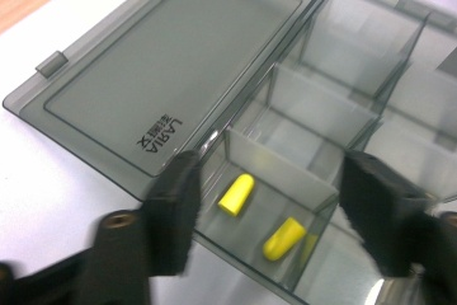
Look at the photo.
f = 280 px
**Estimate the small yellow capsule located at (232, 200)'s real width, not how big it looks in the image.**
That'd be about 1.1 cm.

**Whats the length of the small yellow capsule located at (232, 200)**
Roughly 2.4 cm.

**I want to know how far the small yellow capsule located at (232, 200) is from the camera.**
Depth: 15.2 cm.

**From the small yellow capsule located at (232, 200), how far is the lid located at (125, 97)?**
The distance is about 10.7 cm.

